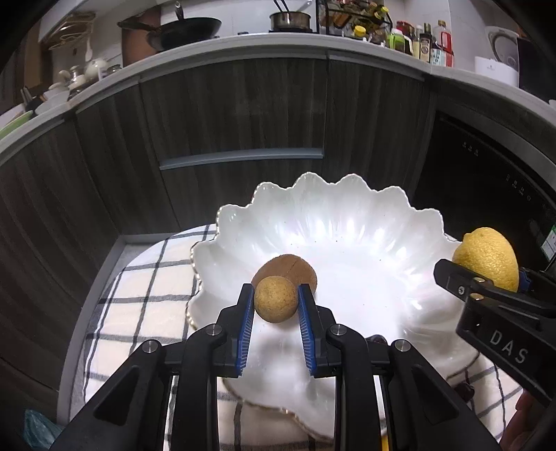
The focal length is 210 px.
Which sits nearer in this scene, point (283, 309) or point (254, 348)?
point (283, 309)

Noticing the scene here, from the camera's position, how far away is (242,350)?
0.228 ft

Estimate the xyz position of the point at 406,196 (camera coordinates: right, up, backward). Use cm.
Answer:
(17.3, 5.2, -24.2)

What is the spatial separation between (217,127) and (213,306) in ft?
2.019

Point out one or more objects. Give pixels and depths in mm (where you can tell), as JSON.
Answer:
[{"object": "brown kiwi", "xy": [292, 267], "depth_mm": 183}, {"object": "large yellow lemon", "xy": [488, 257]}, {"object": "white scalloped bowl", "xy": [348, 222], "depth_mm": 276}, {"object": "small round tan fruit", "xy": [275, 299], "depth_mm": 109}]

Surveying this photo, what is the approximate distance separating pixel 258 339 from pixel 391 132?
75.5cm

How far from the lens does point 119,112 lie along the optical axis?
50.3 centimetres

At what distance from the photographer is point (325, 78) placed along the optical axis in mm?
500

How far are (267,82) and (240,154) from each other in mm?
262

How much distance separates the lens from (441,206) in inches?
22.68

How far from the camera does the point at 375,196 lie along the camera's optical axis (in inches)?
10.38

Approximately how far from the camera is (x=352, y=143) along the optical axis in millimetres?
646

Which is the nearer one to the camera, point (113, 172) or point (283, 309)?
point (283, 309)

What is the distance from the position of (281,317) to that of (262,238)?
149 mm

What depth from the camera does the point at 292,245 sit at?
26.6 centimetres

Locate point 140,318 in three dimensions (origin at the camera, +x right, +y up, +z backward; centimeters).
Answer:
(-15.7, -9.6, -19.8)

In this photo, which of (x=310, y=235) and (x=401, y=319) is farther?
(x=310, y=235)

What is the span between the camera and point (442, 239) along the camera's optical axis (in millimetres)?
198
